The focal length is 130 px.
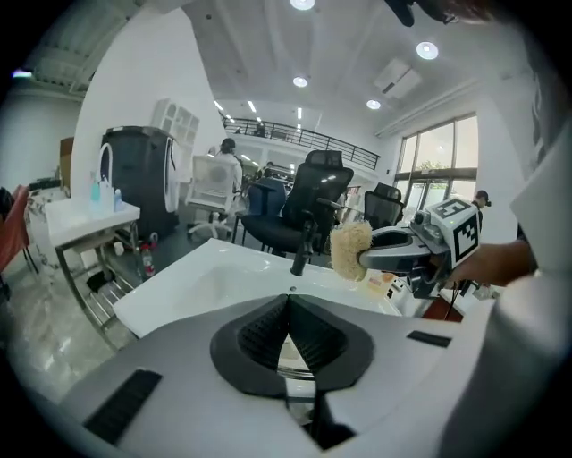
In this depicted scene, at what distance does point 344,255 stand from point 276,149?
6016 millimetres

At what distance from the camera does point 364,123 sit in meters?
4.901

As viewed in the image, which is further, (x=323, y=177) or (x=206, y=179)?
(x=206, y=179)

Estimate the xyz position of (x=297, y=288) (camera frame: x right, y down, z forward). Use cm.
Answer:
(2.9, 18.5, 37.8)

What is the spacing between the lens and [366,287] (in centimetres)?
40.4

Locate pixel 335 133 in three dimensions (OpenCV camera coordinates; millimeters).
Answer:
(2157, -4141, 5208)

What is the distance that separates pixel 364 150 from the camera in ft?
17.244

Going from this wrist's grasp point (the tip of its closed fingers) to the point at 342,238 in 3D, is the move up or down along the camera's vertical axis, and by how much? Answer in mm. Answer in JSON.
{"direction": "up", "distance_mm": 35}

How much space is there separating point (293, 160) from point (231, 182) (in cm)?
484.8

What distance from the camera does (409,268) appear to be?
0.135 meters

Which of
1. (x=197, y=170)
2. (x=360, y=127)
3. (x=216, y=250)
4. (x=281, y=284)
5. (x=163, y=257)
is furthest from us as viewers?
(x=360, y=127)

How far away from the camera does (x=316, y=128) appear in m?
5.253

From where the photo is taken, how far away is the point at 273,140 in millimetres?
5119

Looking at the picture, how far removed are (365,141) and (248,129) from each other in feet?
17.808

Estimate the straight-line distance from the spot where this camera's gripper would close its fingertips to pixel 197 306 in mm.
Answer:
261

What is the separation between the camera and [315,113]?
5036mm

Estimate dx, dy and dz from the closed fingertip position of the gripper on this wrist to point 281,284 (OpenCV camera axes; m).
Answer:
(-0.024, 0.118, 0.270)

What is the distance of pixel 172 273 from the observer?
0.277 metres

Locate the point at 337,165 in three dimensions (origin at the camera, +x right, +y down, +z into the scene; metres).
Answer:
(0.404, -0.493, 1.007)

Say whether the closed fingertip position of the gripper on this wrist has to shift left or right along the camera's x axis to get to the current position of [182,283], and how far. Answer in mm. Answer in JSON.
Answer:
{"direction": "left", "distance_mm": 263}

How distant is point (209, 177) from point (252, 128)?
577.6cm

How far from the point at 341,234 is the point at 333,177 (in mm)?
968

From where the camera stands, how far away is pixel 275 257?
0.499 metres

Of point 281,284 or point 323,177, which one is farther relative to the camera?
point 323,177

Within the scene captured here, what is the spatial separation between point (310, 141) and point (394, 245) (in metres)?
6.486

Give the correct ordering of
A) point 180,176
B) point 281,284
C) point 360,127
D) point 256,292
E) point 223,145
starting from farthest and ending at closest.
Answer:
point 360,127 > point 180,176 > point 223,145 > point 281,284 > point 256,292

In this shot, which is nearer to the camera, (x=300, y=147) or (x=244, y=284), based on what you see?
(x=244, y=284)
